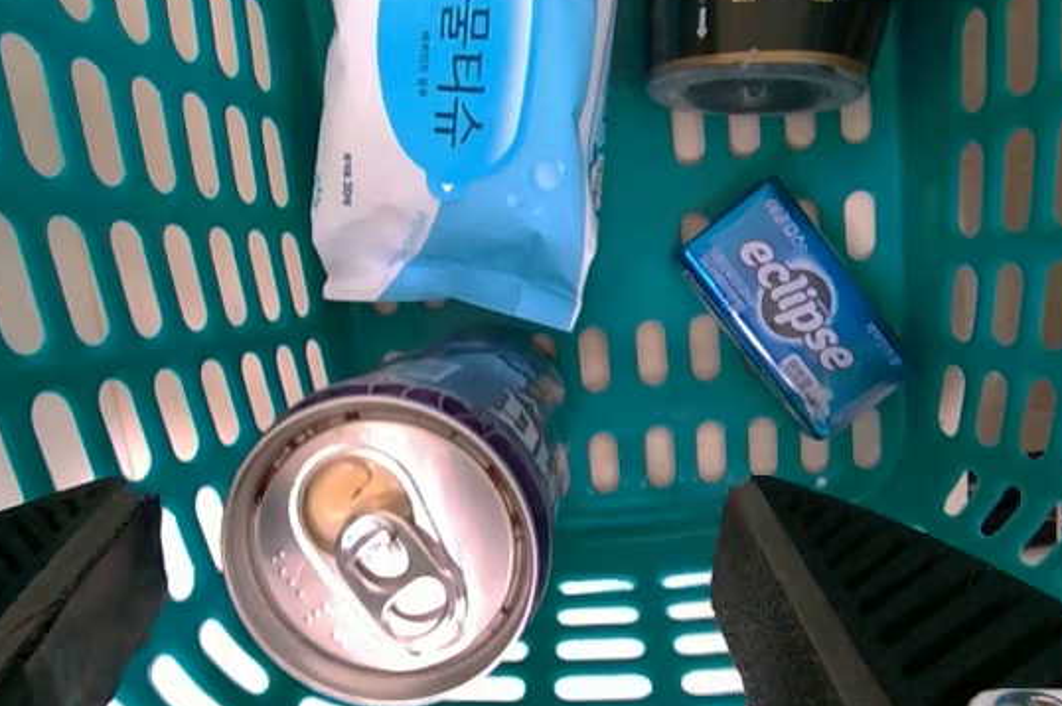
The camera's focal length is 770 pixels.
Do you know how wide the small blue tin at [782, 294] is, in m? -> Close to 0.038 m.
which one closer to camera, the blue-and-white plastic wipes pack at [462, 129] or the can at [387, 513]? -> The nearer one is the can.
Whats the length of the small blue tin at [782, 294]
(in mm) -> It's 76 mm long.
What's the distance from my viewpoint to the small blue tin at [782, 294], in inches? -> It's 9.3 in away.
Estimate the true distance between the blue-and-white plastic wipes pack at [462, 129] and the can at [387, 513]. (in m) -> I get 0.128 m.
